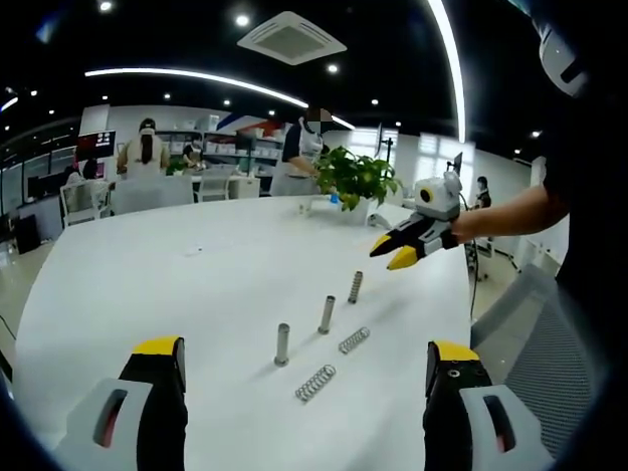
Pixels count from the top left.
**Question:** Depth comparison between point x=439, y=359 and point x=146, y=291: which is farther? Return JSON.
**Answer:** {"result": "point x=146, y=291"}

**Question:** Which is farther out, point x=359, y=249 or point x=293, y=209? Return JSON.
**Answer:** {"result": "point x=293, y=209"}

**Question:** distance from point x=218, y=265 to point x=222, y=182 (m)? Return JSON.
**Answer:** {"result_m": 2.80}

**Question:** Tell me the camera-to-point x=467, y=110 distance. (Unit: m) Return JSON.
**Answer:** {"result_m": 2.67}

